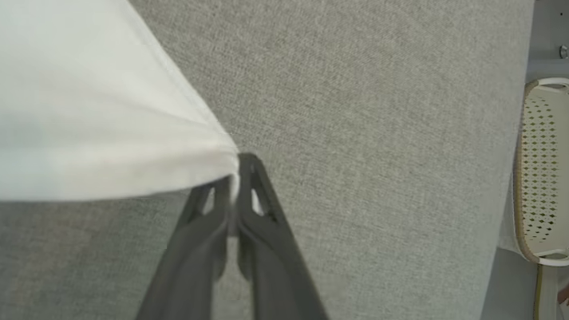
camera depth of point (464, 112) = 211 millimeters.
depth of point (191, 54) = 120 millimeters.
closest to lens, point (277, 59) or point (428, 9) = Point (277, 59).
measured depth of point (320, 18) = 150 millimeters.
